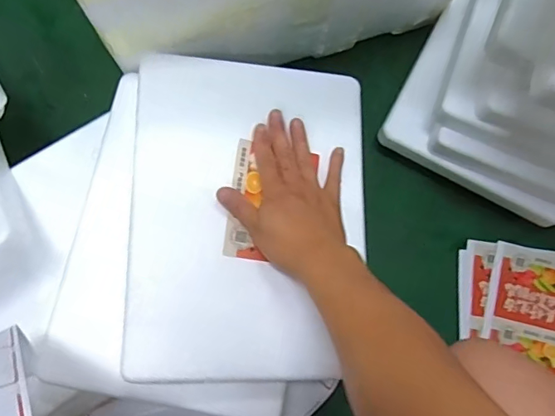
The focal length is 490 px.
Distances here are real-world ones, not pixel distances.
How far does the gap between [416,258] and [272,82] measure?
310mm

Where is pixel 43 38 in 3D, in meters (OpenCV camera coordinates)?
(-0.350, -0.254, 0.722)

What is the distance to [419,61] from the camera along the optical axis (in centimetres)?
67.1

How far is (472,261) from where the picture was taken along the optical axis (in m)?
0.684

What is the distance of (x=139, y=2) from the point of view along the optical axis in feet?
1.488

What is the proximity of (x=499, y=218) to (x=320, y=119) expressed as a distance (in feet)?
0.994

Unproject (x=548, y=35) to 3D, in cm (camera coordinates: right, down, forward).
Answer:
(25.6, -16.4, 47.5)

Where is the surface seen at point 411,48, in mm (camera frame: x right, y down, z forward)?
(194, -232, 723)

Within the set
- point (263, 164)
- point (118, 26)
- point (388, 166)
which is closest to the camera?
point (118, 26)

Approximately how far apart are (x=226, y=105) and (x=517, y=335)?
489 millimetres

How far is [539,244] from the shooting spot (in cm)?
69.3

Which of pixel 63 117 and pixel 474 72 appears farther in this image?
pixel 63 117

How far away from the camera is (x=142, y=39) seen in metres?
0.507

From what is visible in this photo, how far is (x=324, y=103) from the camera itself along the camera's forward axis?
578 millimetres

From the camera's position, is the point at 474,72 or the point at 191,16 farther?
the point at 474,72

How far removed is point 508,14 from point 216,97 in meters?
0.316

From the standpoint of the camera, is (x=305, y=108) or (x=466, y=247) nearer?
(x=305, y=108)

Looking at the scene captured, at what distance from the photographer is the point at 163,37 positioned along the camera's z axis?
51.4 cm

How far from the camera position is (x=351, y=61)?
2.371 ft

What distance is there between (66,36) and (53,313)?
414 millimetres

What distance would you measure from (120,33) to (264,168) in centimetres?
19.9

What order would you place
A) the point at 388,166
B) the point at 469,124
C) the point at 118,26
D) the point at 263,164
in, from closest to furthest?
the point at 118,26 → the point at 263,164 → the point at 469,124 → the point at 388,166

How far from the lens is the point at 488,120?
0.578m
